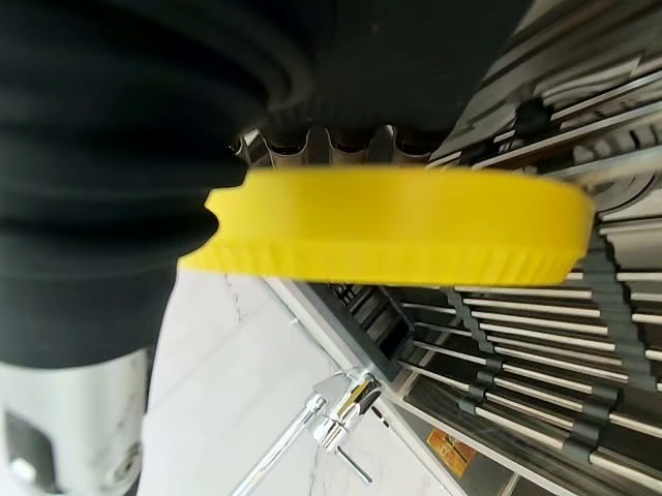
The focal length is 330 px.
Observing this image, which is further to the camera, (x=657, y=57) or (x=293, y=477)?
(x=293, y=477)

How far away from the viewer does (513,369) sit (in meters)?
0.284

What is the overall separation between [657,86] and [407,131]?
0.371 ft

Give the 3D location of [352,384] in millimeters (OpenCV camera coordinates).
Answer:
(47, 160, 433)

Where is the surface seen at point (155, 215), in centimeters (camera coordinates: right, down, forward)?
(-2.6, -0.8, 5.3)

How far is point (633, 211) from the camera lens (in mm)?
156

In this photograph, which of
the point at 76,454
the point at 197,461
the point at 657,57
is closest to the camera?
the point at 76,454

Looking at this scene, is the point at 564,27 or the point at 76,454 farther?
the point at 564,27

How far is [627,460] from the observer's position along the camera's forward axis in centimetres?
21.2

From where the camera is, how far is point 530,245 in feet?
0.309

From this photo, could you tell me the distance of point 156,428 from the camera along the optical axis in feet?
1.164

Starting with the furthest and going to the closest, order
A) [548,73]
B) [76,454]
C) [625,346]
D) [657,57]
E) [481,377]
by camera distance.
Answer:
1. [481,377]
2. [625,346]
3. [548,73]
4. [657,57]
5. [76,454]

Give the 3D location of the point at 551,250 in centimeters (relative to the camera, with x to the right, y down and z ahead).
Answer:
(7.1, -0.4, 9.9)

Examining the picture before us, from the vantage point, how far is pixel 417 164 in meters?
0.109

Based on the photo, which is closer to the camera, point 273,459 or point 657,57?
point 657,57

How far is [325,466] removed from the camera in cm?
46.3

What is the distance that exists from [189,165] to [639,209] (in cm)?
20.0

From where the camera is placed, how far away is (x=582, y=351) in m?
0.235

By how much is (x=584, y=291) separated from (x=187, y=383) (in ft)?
1.217

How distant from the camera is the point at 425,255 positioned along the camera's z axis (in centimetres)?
9.2

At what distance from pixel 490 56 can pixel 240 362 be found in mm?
390

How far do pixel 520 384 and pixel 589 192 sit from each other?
17.9 centimetres

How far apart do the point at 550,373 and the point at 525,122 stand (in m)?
0.202
